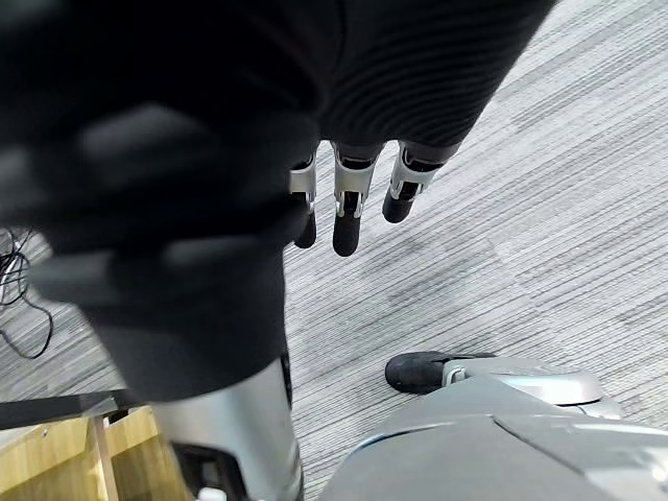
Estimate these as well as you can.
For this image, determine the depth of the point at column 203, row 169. 45 millimeters
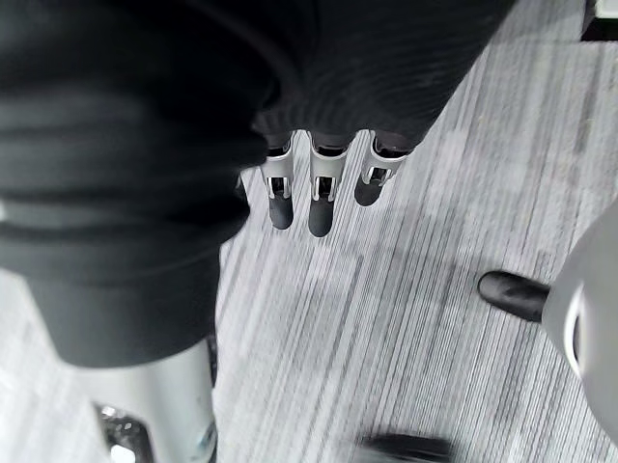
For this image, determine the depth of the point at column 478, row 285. 492 millimeters
